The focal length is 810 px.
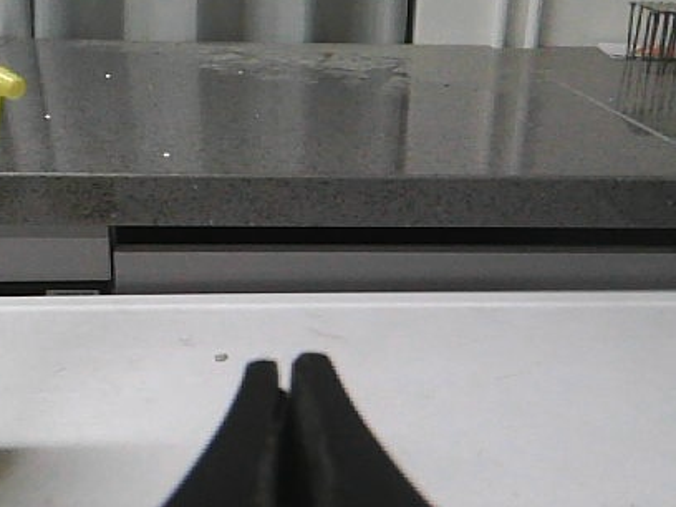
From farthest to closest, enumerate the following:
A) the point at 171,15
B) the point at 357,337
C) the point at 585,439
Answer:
the point at 171,15 → the point at 357,337 → the point at 585,439

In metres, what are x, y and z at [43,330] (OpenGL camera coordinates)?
(-0.200, -0.052, -0.551)

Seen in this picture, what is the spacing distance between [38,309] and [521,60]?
29.57 inches

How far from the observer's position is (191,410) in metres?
0.48

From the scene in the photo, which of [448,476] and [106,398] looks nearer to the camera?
[448,476]

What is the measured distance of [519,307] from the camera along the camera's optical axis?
0.62 metres

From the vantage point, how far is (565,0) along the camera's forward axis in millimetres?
1204

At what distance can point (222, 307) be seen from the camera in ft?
1.95

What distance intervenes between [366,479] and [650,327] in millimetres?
565

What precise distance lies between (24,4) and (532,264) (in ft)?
2.68

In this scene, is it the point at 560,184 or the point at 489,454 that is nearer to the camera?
the point at 489,454

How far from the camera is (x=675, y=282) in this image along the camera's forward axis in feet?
2.19

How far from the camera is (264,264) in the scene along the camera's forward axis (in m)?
0.62

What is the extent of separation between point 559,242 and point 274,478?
59.9 centimetres

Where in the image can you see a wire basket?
(675,28)

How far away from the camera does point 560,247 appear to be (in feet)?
2.12

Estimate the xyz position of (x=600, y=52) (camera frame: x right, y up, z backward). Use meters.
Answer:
(0.376, 0.290, -1.188)

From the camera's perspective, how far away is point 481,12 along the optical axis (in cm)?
118.9
